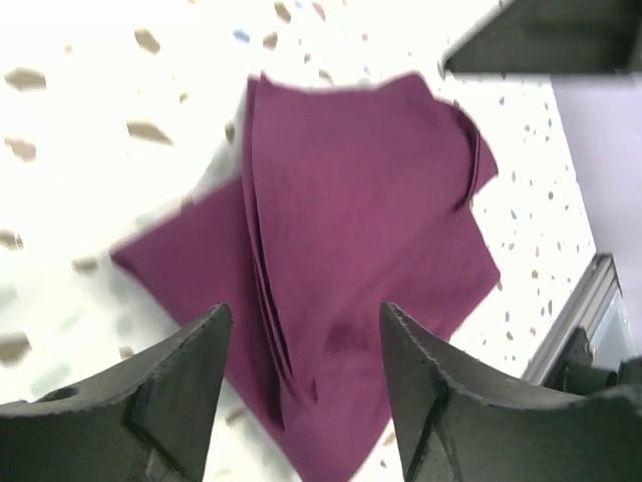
The spot at 105,367 sits 23.1 centimetres from the camera.
The spot at 227,444 sits 27.3 centimetres from the camera.
The spot at 182,310 sits 23.0 centimetres from the camera.
